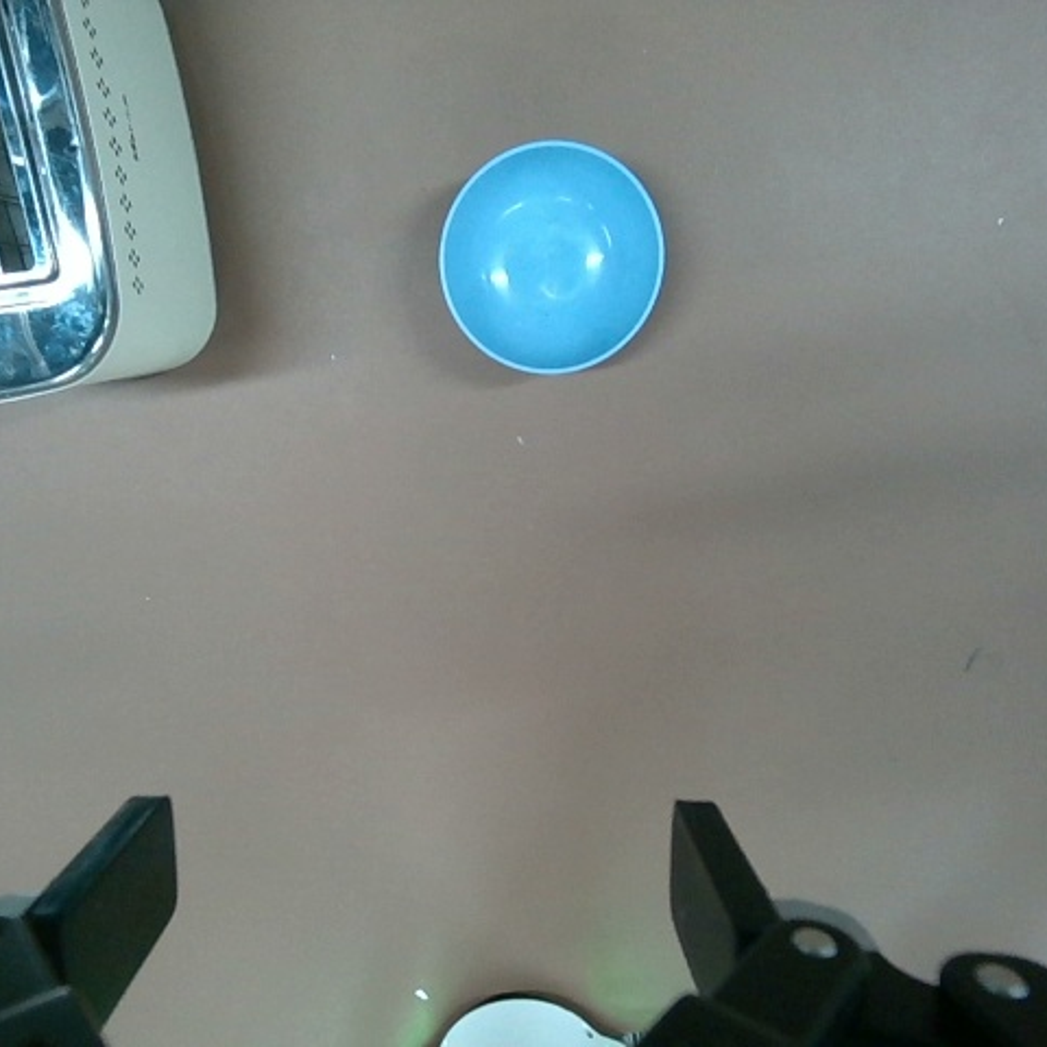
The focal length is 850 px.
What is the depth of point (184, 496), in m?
0.607
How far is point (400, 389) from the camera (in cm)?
58.6
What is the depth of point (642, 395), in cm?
58.3
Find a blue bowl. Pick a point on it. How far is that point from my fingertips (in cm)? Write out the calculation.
Where the fingertips would meet: at (422, 852), depth ≈ 16.4 cm
Blue bowl: at (552, 234), depth ≈ 54.7 cm
Forward = object depth − fingertip depth = 54.7 − 16.4 = 38.3 cm
Right of the fingertips ≈ 6.0 cm
Down from the fingertips ≈ -25.6 cm
Straight-line distance = √(forward² + right² + down²) = √(38.3² + 6.0² + (-25.6)²) = 46.5 cm
